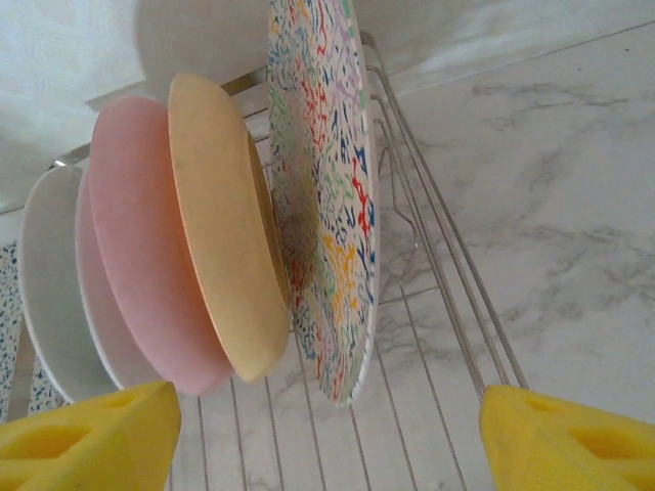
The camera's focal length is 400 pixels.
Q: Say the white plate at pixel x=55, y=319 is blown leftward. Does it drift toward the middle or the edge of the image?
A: The edge
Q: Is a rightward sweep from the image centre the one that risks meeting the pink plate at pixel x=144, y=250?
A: No
